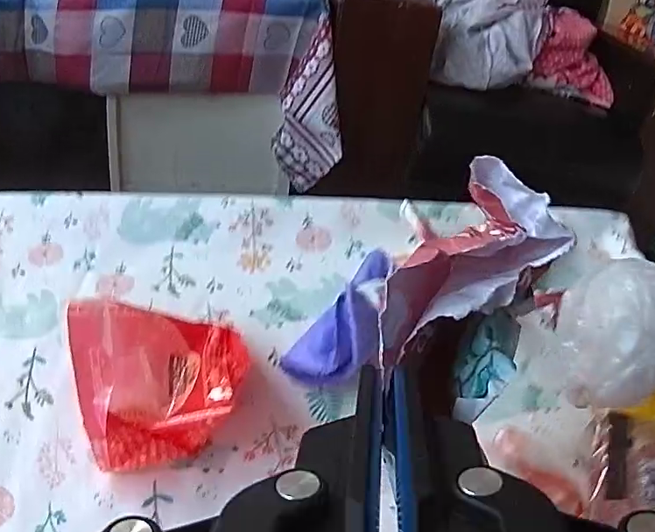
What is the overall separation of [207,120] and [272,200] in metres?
0.701

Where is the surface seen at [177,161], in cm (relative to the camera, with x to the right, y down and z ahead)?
(-31.2, -21.0, 107.1)

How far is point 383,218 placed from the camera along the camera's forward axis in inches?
15.36

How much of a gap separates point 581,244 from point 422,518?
0.391m

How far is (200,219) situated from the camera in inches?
14.16

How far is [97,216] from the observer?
13.62 inches

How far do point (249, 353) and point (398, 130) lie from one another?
79.1 cm

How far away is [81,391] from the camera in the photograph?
222mm

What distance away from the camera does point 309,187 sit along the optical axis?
103.8 centimetres

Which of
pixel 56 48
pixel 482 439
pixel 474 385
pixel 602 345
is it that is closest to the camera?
pixel 474 385

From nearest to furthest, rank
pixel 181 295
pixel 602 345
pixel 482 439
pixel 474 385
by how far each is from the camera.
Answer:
pixel 474 385 < pixel 602 345 < pixel 482 439 < pixel 181 295

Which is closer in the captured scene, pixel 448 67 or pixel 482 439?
pixel 482 439

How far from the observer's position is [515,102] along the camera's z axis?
41.61 inches

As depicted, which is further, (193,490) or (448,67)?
(448,67)

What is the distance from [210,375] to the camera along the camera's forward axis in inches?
9.61

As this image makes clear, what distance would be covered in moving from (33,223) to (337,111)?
701mm

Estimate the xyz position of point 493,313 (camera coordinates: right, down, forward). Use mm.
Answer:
(43, 13, 137)

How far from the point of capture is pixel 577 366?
20.1cm

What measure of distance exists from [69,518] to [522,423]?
22.7 centimetres

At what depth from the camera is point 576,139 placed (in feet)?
3.468

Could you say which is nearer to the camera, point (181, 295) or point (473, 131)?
point (181, 295)

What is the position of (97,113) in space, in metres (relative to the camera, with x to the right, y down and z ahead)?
(-0.673, -0.427, 1.418)

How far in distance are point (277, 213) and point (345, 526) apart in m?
0.310
